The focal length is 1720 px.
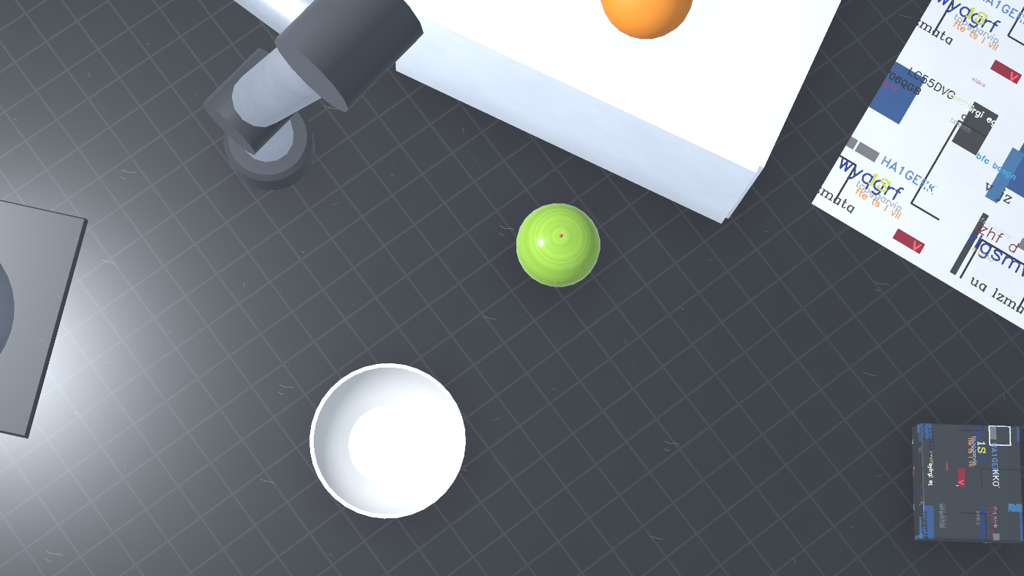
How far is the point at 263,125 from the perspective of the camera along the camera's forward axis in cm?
122.2

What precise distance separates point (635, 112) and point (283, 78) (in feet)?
1.052

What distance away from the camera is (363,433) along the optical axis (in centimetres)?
132.9

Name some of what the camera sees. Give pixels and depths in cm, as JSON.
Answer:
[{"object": "bowl", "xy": [387, 441], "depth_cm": 132.8}]

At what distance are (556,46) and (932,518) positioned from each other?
459mm

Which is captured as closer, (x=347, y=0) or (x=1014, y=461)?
(x=347, y=0)

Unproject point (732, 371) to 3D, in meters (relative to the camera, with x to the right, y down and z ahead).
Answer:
(0.174, 0.066, 1.356)

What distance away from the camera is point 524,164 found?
4.538 ft

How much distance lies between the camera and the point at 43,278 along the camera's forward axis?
1096 mm

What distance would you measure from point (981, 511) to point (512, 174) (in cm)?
44.9

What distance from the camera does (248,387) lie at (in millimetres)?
1336

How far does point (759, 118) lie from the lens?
1.242 metres

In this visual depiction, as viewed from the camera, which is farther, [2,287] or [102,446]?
[102,446]

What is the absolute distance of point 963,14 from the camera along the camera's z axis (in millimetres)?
1427

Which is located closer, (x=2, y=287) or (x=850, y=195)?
(x=2, y=287)

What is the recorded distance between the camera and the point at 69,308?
134.2 cm

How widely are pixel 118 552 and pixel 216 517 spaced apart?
7.8 cm

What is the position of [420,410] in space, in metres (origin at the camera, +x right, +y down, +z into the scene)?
(-0.071, 0.095, 1.331)
